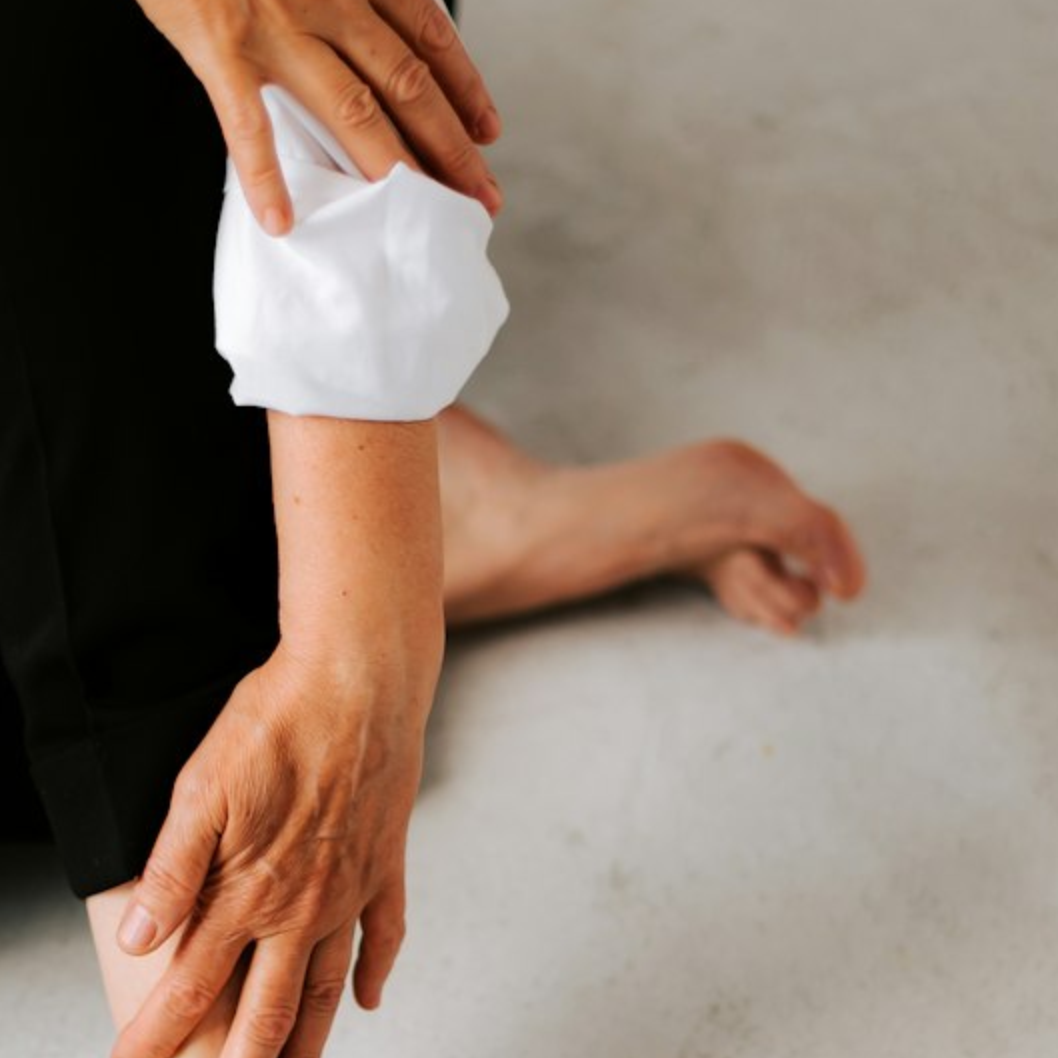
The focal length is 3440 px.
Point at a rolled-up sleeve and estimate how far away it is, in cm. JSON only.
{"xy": [353, 287], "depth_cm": 131.6}
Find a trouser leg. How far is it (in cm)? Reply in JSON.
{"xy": [81, 365], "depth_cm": 135.7}
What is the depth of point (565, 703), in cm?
173.7
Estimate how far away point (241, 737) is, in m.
1.337
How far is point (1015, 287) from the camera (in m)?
1.930
